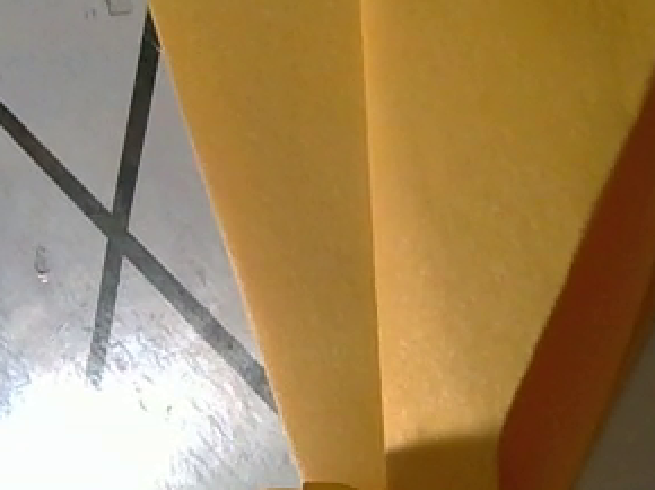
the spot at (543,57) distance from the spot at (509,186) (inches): 0.4
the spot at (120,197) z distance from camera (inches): 4.6
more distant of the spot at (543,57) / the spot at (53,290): spot at (53,290)
